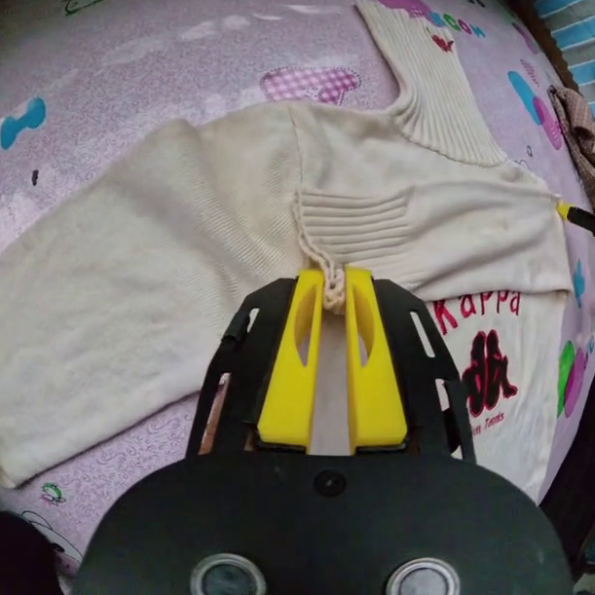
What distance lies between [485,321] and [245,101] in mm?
259

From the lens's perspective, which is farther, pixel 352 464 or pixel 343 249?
pixel 343 249

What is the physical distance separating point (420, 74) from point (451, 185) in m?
0.12

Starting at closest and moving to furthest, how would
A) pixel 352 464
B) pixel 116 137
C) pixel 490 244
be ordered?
pixel 352 464 < pixel 116 137 < pixel 490 244

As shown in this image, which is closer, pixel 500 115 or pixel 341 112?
pixel 341 112

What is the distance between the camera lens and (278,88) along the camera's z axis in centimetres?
15.7

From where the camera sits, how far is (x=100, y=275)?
128mm

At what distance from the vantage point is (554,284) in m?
0.25

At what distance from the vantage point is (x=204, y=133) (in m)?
0.14

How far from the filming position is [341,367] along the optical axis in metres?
0.17

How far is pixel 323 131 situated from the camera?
0.16m

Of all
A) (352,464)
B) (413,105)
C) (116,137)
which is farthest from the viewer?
(413,105)

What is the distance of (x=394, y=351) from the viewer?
0.08 m

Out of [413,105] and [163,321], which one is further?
[413,105]

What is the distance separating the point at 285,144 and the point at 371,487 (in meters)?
0.17

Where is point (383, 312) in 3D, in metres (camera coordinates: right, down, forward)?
(0.031, 0.005, 0.096)

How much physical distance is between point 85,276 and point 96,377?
56 millimetres

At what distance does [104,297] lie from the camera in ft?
0.42

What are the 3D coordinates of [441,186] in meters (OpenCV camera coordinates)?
(0.116, -0.089, 0.190)

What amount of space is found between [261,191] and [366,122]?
9.2 cm

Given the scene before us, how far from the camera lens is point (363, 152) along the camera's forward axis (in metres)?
0.17

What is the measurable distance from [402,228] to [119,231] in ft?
0.58

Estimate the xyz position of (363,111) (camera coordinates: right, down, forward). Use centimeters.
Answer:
(4.5, -13.1, 16.1)
